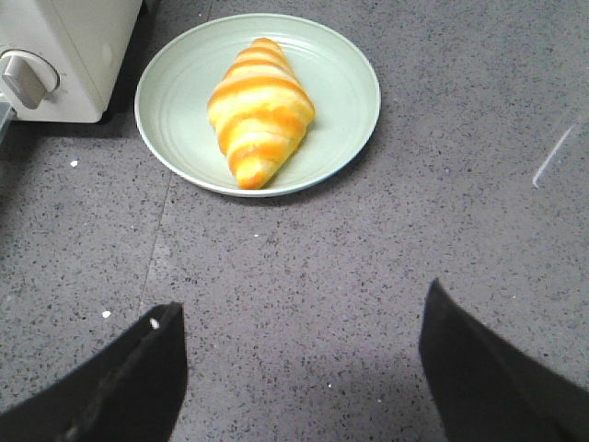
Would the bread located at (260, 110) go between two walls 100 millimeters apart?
yep
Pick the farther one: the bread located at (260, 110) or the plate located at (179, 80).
plate
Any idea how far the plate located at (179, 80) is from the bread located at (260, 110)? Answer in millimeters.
107
